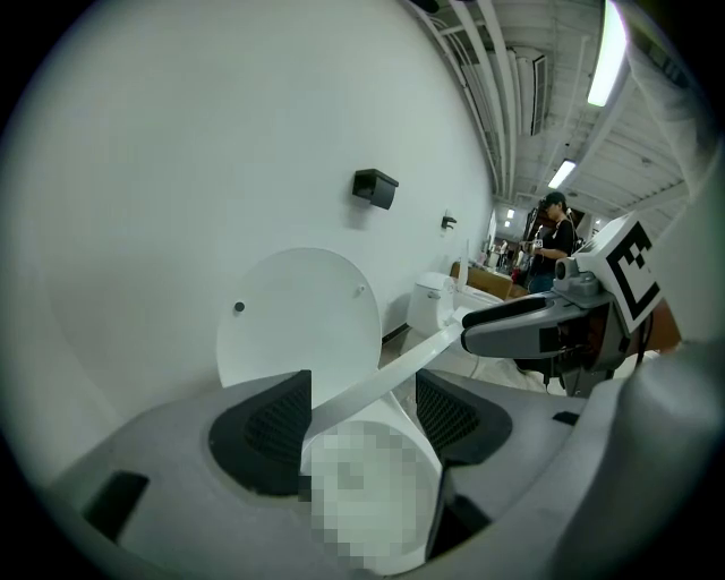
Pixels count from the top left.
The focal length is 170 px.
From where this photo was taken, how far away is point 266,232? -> 46.5cm.
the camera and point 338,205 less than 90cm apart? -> Yes.
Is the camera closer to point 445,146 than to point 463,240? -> Yes.
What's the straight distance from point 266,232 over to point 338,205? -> 29.0cm.
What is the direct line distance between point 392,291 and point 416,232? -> 44.4cm.
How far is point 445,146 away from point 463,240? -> 150.1cm.
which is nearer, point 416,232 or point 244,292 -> Point 244,292.
